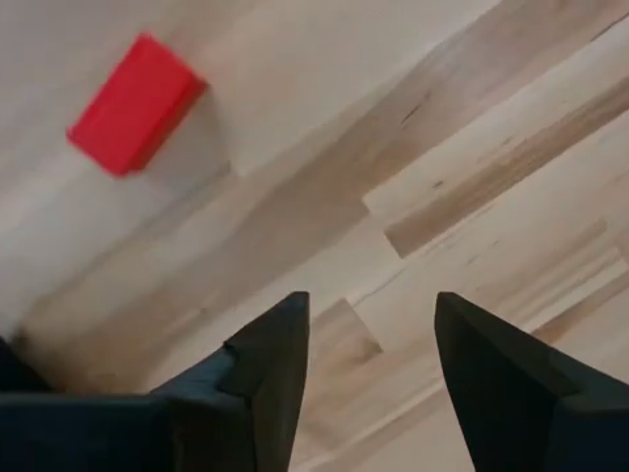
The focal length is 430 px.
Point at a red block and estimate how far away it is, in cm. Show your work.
Pixel: (135, 112)
Edges: (96, 160), (176, 56)
Apparent size = √((176 - 96)² + (160 - 56)²) = 131 px
Real size ≈ 5.9 cm
Distance = focal length × real size / apparent size = 430 × 5.9 / 131 = 19.4 cm
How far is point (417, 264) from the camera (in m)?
0.245
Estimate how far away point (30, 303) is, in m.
0.229
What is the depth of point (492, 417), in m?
0.078
